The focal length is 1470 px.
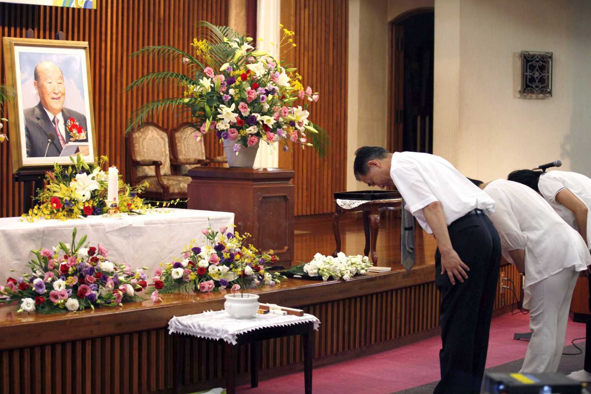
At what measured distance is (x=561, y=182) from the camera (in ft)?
25.5

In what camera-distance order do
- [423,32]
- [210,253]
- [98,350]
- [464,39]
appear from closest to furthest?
[98,350] < [210,253] < [464,39] < [423,32]

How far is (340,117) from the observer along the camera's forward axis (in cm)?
1833

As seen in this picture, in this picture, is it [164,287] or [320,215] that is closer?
[164,287]

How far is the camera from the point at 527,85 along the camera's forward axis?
702 inches

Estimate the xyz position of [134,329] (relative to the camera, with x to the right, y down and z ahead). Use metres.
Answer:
(-0.77, 0.63, 7.06)

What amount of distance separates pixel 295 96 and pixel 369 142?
8.02 m

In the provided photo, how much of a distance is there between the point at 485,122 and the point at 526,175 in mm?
10003

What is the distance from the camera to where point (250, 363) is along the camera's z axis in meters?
7.96

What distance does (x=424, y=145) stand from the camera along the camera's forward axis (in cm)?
2009

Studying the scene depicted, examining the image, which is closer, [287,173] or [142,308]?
[142,308]

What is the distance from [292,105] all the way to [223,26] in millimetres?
6174

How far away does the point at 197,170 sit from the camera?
33.2ft

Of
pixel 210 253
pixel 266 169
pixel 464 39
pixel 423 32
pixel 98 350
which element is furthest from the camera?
pixel 423 32

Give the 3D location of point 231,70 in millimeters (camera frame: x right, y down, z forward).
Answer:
(-423, -838, 9738)

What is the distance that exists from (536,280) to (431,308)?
12.3ft

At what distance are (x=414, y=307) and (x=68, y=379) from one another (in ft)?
13.5

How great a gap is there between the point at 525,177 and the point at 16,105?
434 centimetres

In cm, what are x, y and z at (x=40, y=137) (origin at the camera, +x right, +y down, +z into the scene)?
(-183, -42, 1060)

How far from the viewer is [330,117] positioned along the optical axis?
18149mm

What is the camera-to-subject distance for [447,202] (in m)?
6.37

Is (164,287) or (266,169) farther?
(266,169)

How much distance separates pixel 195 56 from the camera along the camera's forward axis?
644 inches
